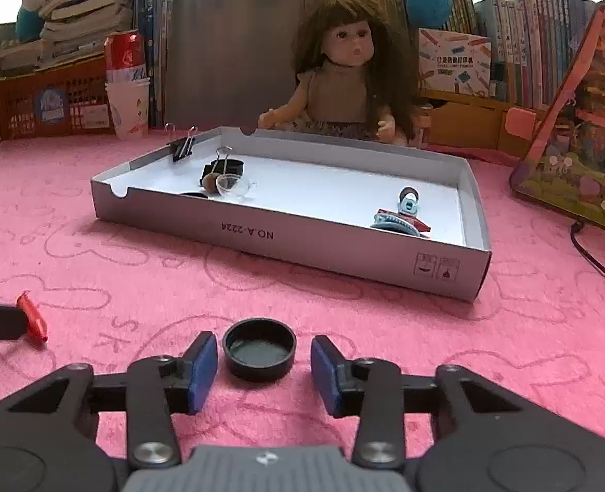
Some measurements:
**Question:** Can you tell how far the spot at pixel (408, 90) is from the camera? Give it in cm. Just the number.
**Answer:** 48.6

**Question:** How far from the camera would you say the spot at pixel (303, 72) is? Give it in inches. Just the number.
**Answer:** 20.0

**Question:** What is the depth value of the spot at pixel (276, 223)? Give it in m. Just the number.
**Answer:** 0.240

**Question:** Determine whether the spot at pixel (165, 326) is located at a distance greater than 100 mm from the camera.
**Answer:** Yep

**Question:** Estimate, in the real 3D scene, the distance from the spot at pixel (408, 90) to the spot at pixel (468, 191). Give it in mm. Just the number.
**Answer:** 216

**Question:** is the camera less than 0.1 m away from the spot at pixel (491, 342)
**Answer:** Nope

